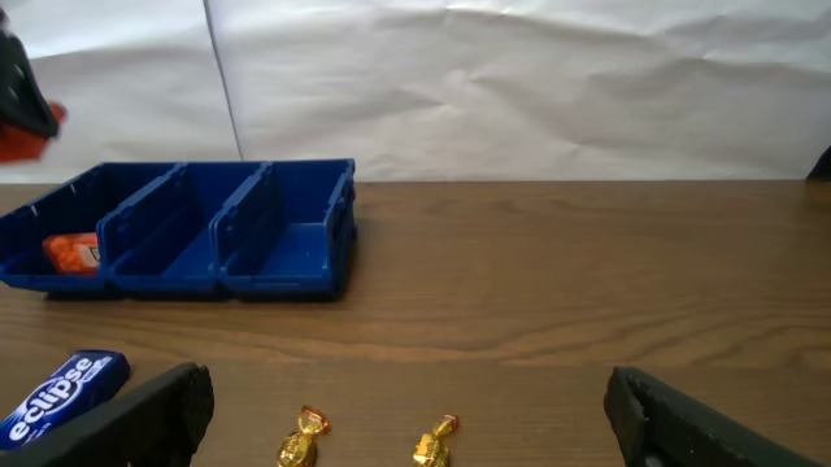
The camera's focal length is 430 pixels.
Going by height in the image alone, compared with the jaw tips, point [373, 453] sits lower.
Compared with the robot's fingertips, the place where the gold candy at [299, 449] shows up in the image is lower.
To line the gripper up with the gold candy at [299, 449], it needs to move 70 mm left.
